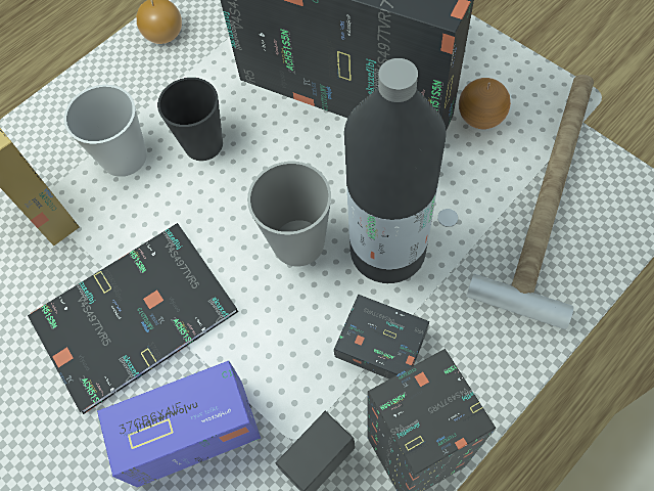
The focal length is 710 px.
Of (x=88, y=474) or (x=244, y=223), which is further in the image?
(x=244, y=223)

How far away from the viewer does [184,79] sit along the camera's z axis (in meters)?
0.835

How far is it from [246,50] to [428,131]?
373 millimetres

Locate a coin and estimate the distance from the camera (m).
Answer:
(448,217), 0.834 m

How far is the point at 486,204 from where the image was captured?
2.761 ft

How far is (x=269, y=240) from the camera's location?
0.763 meters

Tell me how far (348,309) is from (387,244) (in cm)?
11.3

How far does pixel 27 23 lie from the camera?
78.61 inches

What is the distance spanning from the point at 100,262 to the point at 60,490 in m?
0.255

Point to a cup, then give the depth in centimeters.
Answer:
(290, 210), 82.2 centimeters

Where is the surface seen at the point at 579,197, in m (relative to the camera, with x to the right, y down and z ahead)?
(0.299, -0.056, 0.840)

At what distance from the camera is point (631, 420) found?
1191 millimetres

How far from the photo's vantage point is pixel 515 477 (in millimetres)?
1405

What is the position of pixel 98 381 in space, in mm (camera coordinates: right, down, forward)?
(-245, 145, 761)

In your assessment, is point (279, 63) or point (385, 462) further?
point (279, 63)

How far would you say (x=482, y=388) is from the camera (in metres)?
0.748

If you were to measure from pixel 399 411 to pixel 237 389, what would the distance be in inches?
7.62

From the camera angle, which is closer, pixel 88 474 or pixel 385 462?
pixel 385 462

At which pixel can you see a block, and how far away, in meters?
[316, 453], 0.671 meters

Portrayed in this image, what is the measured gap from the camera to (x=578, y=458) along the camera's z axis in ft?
4.637
